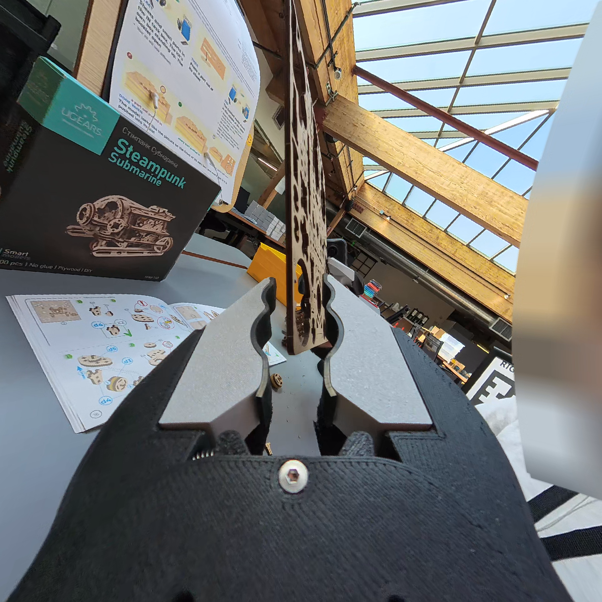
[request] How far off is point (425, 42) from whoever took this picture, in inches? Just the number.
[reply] 165.3
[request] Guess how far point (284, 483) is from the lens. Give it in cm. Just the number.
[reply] 5.2
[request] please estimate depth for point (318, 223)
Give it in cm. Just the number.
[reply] 19.9
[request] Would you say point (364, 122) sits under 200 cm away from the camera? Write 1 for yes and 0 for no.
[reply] 0
